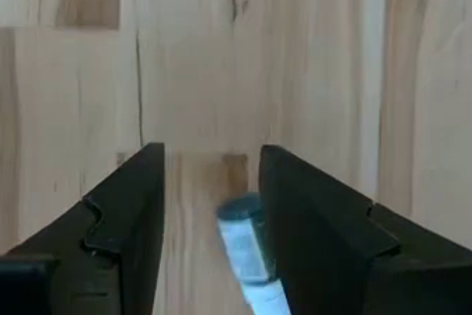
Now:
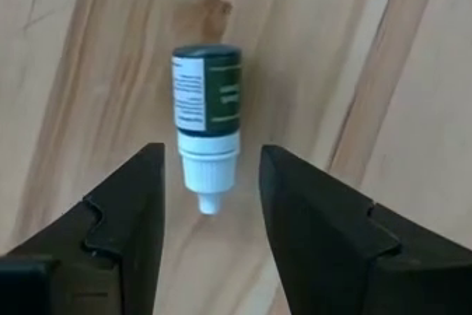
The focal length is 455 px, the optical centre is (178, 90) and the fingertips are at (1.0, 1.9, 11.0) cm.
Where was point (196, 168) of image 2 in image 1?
[263, 312]
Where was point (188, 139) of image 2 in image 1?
[252, 290]
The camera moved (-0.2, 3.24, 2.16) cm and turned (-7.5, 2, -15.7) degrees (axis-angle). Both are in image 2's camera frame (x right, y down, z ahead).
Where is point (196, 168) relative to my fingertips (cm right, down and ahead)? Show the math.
Same point in image 1: (263, 312)
Lens distortion: small
Without the rotation = (263, 312) rotated by (7.5, -2, 15.7) degrees = (191, 254)
Shift in y = 254 - 168 = 86 px
Pixels from centre = 254 - 90 = 164 px
Depth = (focal length * move down - pixels from centre * move ahead) / shift = (455 * 3.24 - 164 * 2.16) / 86 = (1474.2 - 354.24) / 86 = 1119.96 / 86 = 13.0 cm
Right of the camera = (x - centre x) * depth / focal length = (196 - 178) * 13.0 / 455 = 0.5 cm
Down from the camera = (y - centre y) * depth / focal length = (168 - 90) * 13.0 / 455 = 2.2 cm
From the fingertips = (right, down, depth) - fingertips = (0.5, 2.2, 13.0) - (1.0, 1.9, 11.0) = (-0.5, 0.3, 2.0) cm
If I closed now, would that point be between the fingertips? no
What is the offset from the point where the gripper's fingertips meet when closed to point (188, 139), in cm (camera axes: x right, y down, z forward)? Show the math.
Same point in image 1: (252, 290)
Lens distortion: small
Without the rotation = (252, 290) rotated by (7.5, -2, 15.7) degrees = (187, 232)
Shift in y = 232 - 139 = 93 px
Pixels from centre = 232 - 90 = 142 px
Depth = (focal length * move down - pixels from centre * move ahead) / shift = (455 * 3.24 - 142 * 2.16) / 93 = (1474.2 - 306.72) / 93 = 1167.48 / 93 = 12.6 cm
Right of the camera = (x - centre x) * depth / focal length = (188 - 178) * 12.6 / 455 = 0.3 cm
Down from the camera = (y - centre y) * depth / focal length = (139 - 90) * 12.6 / 455 = 1.4 cm
From the fingertips = (right, down, depth) - fingertips = (0.3, 1.4, 12.6) - (1.0, 1.9, 11.0) = (-0.7, -0.5, 1.6) cm
If I closed now, would that point be between the fingertips? no
